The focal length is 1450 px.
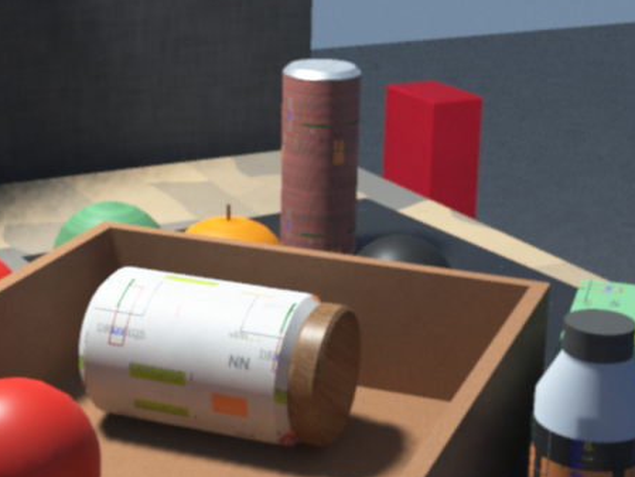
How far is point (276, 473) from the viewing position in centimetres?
70.0

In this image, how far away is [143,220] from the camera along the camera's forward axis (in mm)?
876

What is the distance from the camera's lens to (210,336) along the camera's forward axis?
0.702 metres

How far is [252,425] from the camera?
0.703 metres

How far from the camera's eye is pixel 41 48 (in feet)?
3.902

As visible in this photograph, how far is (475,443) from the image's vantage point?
24.66 inches

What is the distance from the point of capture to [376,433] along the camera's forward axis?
74.4 cm
